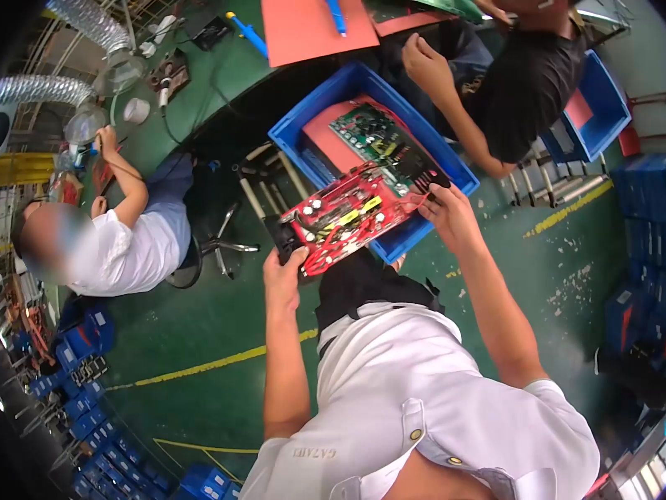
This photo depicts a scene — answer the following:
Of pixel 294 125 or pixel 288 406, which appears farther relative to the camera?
pixel 294 125

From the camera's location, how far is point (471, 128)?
39.9 cm

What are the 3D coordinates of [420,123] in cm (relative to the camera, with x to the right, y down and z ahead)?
(24.8, -36.7, 64.4)

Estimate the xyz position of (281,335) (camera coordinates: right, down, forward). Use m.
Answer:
(-0.084, 0.138, 0.393)

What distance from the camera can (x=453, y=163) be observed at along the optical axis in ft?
2.16

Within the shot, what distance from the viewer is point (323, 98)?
0.71 m

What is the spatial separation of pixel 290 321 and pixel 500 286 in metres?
0.34

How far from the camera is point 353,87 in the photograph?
2.471 ft

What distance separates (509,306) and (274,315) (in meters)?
0.38

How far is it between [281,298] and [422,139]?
63.1 centimetres

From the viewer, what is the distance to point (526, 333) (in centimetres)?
31.0

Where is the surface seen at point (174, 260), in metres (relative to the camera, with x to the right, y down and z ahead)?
(-0.626, 0.040, 0.867)

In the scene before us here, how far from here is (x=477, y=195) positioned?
1.23m

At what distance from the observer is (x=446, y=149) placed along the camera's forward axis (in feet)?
2.10

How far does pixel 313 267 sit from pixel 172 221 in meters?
0.76

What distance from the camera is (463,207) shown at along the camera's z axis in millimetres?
352

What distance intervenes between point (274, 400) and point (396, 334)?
239mm

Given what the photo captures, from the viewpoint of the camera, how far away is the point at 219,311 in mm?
1664

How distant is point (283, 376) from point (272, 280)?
0.16 meters
